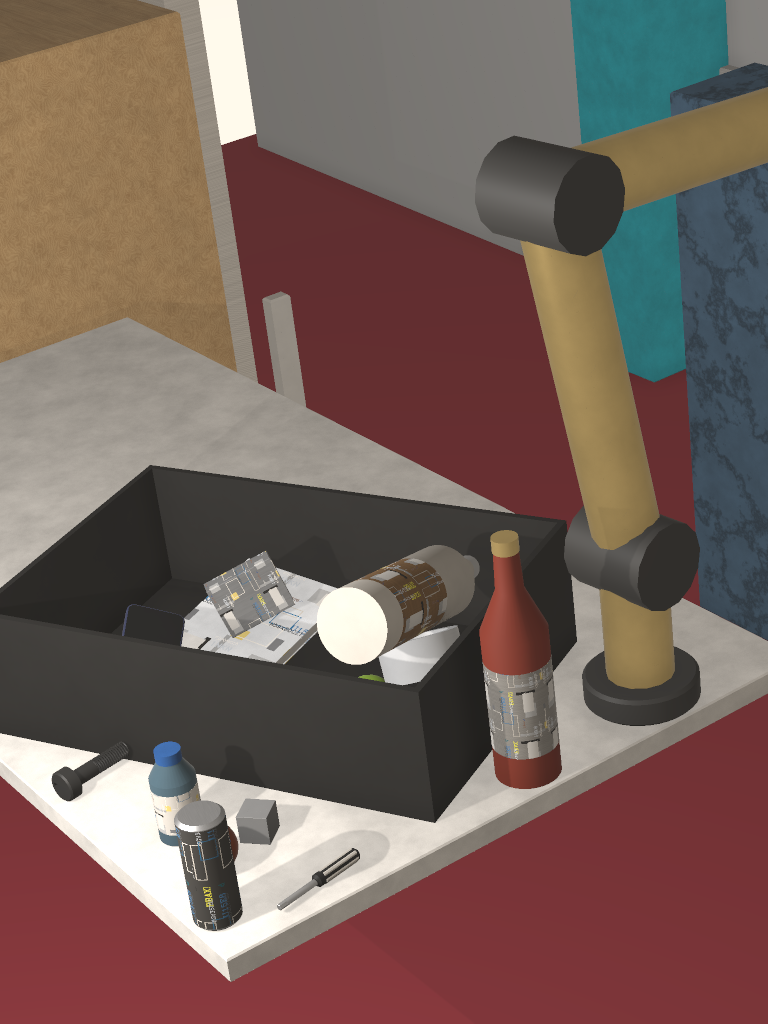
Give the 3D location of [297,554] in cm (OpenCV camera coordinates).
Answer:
(-11.2, 5.5, 291.2)

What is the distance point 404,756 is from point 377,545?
0.46 meters

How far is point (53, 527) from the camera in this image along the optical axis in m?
3.22

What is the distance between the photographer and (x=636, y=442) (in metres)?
2.45

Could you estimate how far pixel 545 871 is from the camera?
151.38 inches

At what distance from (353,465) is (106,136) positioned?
969 millimetres

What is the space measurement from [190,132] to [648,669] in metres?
1.79

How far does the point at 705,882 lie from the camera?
376.7 centimetres

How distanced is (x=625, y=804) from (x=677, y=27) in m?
2.07

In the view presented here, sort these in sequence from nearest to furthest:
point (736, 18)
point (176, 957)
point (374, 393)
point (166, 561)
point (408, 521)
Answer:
1. point (408, 521)
2. point (166, 561)
3. point (176, 957)
4. point (736, 18)
5. point (374, 393)

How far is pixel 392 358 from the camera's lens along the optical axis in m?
5.87

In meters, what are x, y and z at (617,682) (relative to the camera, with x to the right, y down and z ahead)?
(0.272, 0.198, 2.608)

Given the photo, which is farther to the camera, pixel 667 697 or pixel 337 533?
pixel 337 533

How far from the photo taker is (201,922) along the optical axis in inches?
92.12

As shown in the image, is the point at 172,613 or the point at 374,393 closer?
the point at 172,613

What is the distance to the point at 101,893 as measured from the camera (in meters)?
3.94

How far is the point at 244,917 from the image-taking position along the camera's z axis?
7.740 ft
